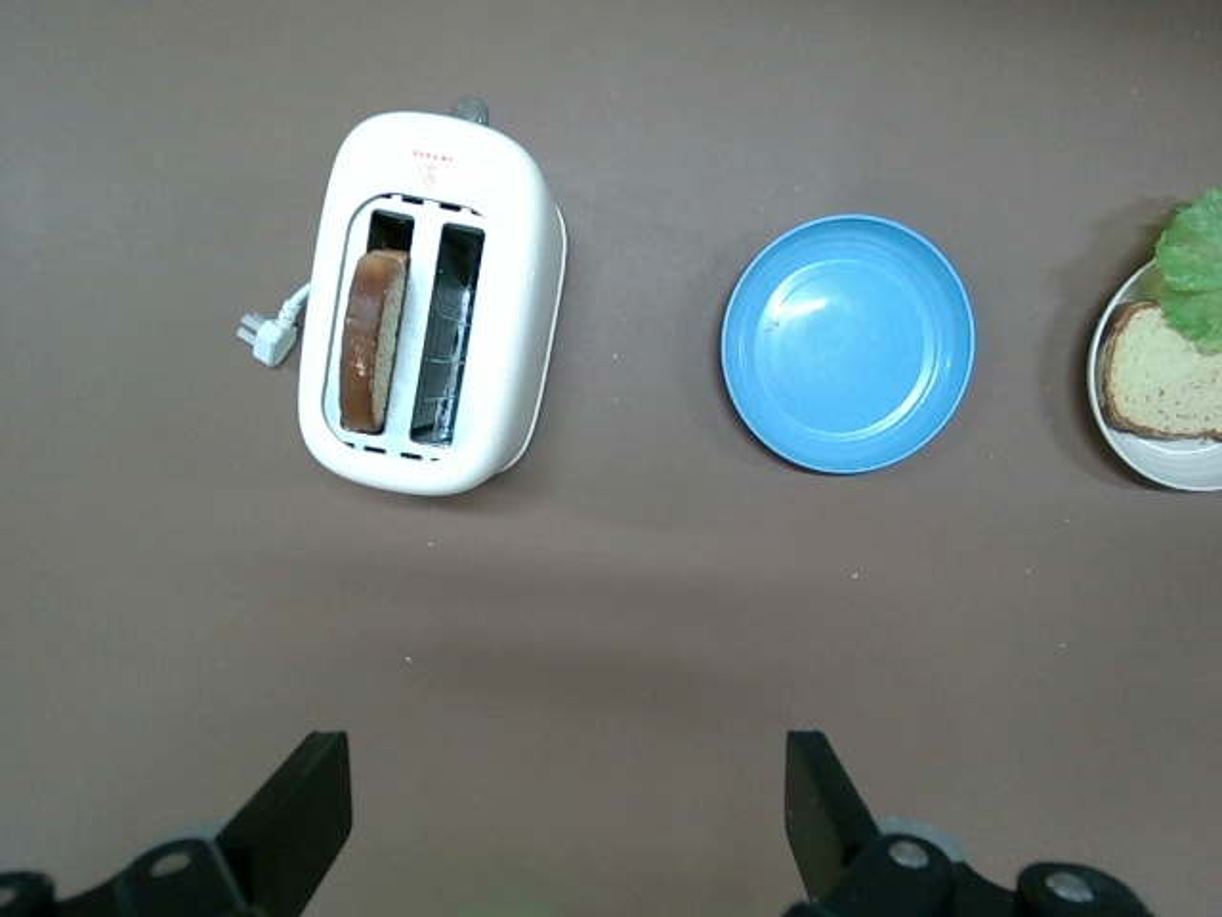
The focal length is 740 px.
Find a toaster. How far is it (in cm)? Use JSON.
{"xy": [508, 287], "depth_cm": 43.1}
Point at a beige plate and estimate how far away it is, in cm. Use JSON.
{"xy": [1146, 459], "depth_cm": 59.4}
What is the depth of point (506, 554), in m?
0.61
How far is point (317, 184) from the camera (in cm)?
57.8
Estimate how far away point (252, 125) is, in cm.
57.2
